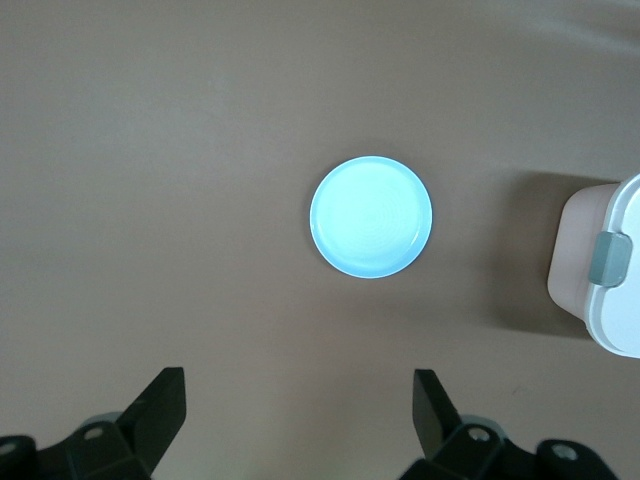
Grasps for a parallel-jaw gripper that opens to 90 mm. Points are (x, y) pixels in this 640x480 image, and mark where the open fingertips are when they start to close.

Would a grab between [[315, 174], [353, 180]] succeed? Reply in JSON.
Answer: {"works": false, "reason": "slips"}

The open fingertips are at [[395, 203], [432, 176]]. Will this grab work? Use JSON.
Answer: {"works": true}

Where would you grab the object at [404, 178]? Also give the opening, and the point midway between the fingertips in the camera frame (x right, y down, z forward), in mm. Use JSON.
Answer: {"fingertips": [[302, 214], [346, 214]], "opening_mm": 67, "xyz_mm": [2, -45, 599]}

